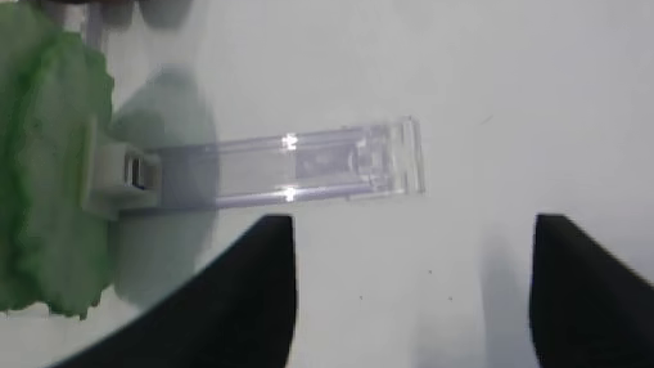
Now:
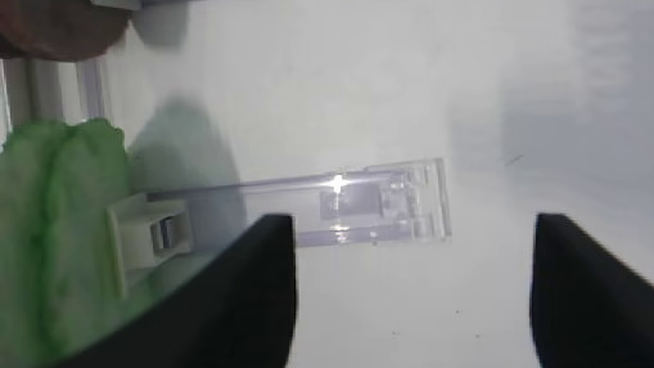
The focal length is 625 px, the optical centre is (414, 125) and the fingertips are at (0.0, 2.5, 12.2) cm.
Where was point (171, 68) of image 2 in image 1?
[168, 45]
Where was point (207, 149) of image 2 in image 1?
[190, 113]
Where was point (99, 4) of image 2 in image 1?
out of view
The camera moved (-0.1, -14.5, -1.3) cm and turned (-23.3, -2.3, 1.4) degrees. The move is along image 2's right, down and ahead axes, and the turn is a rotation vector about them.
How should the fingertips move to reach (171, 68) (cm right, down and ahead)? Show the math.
Match in image 1: (168, 45)
Lens distortion: small
Corrected for the turn = (168, 45) rotated by (23.3, 2.3, -1.4) degrees = (157, -233)
Disparity in y = -233 - 68 = -301 px
Pixels from centre = -233 - 125 = -358 px
Depth = (focal length * move down - pixels from centre * move ahead) / disparity = (625 * (-14.5) - (-358) * (-1.3)) / (-301) = (-9062.5 - 465.4) / (-301) = -9527.9 / (-301) = 31.7 cm
Right of the camera = (x - centre x) * depth / focal length = (171 - 414) * 31.7 / 625 = -12.3 cm
Down from the camera = (y - centre y) * depth / focal length = (68 - 125) * 31.7 / 625 = -2.9 cm
From the fingertips = (right, down, depth) - fingertips = (-12.3, -2.9, 31.7) - (0.0, 2.5, 12.2) = (-12.3, -5.4, 19.5) cm
Is that point where the fingertips would close? no
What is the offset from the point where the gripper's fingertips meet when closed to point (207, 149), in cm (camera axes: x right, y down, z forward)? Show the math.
Match in image 1: (190, 113)
Lens distortion: small
Corrected for the turn = (190, 113) rotated by (23.3, 2.3, -1.4) degrees = (195, -150)
Disparity in y = -150 - 149 = -299 px
Pixels from centre = -150 - 125 = -275 px
Depth = (focal length * move down - pixels from centre * move ahead) / disparity = (625 * (-14.5) - (-275) * (-1.3)) / (-299) = (-9062.5 - 357.5) / (-299) = -9420 / (-299) = 31.5 cm
Right of the camera = (x - centre x) * depth / focal length = (207 - 414) * 31.5 / 625 = -10.4 cm
Down from the camera = (y - centre y) * depth / focal length = (149 - 125) * 31.5 / 625 = 1.2 cm
From the fingertips = (right, down, depth) - fingertips = (-10.4, 1.2, 31.5) - (0.0, 2.5, 12.2) = (-10.4, -1.3, 19.3) cm
Is that point where the fingertips would close? no
